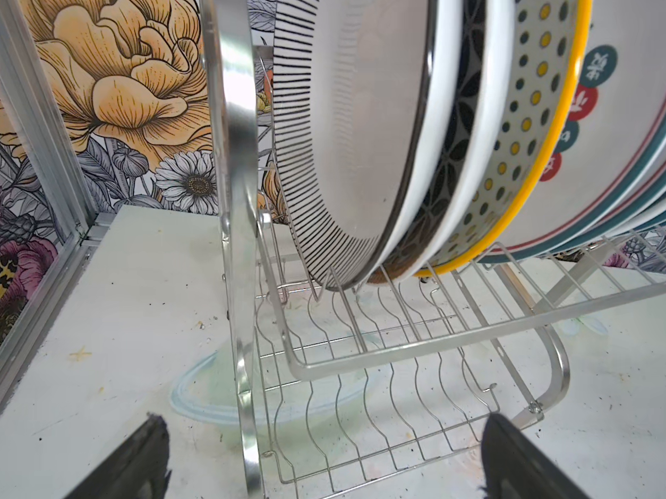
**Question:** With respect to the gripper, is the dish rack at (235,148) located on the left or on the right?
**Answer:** Left.

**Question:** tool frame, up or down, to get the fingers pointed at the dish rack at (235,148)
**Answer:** Up.

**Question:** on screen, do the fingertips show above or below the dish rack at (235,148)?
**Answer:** Below.

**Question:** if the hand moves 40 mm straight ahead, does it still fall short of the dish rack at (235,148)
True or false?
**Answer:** true

